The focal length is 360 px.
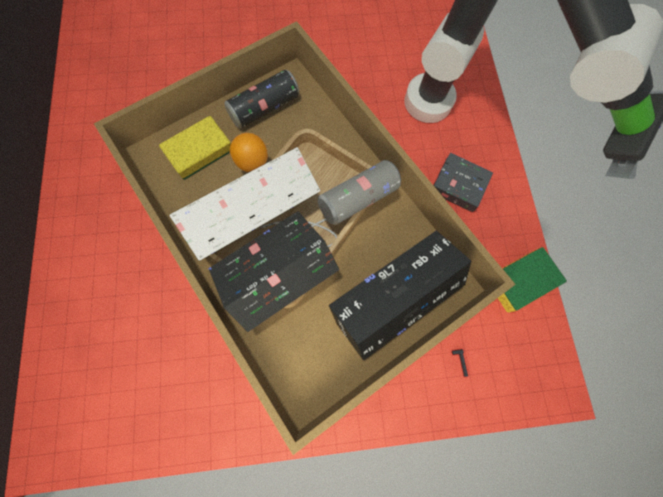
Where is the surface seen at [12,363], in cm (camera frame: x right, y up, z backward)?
(-48.2, -17.3, -54.7)

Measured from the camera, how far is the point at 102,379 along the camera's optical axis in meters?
0.558

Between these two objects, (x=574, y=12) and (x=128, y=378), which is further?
(x=128, y=378)

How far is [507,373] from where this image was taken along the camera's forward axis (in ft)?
1.912

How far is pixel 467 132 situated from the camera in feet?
2.314

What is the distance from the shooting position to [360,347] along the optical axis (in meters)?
0.503

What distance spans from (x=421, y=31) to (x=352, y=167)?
0.366m

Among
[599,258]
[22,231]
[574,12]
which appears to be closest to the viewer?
[574,12]

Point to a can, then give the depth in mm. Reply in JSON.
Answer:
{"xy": [359, 192], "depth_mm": 557}

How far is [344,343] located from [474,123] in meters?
0.493

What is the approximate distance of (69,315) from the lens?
0.583 meters

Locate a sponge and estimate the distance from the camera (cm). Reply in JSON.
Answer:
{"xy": [530, 279], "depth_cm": 59.3}

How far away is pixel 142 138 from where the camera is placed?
0.671 metres

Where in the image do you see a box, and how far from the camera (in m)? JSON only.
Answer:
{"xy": [462, 182], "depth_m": 0.644}

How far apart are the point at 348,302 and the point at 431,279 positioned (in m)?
0.125

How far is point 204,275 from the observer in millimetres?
606

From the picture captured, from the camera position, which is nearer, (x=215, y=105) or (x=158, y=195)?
(x=158, y=195)

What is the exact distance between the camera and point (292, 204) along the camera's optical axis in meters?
0.558

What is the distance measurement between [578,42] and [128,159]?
0.686 m

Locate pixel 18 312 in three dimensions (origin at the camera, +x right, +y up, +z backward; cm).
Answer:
(-49.0, -10.1, -56.6)
